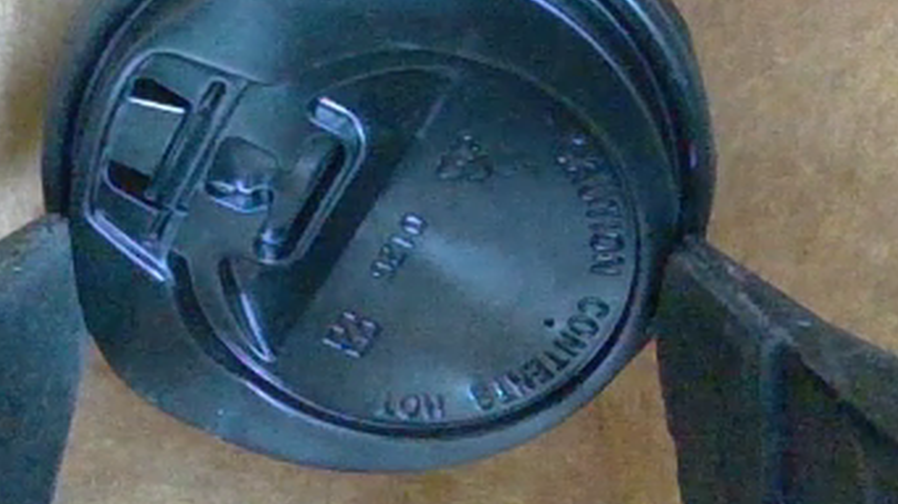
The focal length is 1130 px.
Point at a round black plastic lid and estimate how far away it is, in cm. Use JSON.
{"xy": [382, 137], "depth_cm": 14.1}
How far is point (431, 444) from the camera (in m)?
0.149
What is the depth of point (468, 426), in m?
0.148
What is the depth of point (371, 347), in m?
0.146
